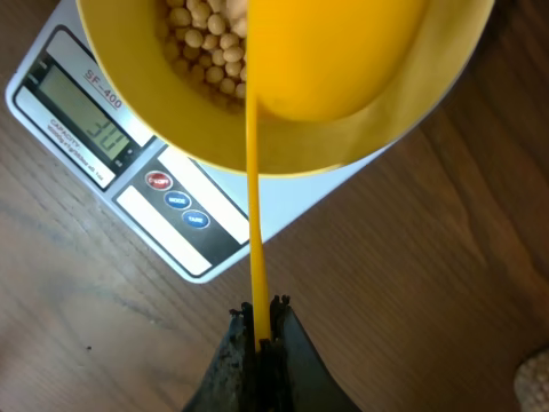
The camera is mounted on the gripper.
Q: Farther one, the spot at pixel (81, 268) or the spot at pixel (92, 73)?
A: spot at pixel (81, 268)
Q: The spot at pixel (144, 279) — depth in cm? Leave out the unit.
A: 24.0
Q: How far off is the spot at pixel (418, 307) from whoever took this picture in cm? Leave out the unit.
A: 23.7
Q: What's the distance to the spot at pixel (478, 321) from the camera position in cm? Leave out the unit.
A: 23.8
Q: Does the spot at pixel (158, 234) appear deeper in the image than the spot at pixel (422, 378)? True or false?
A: false
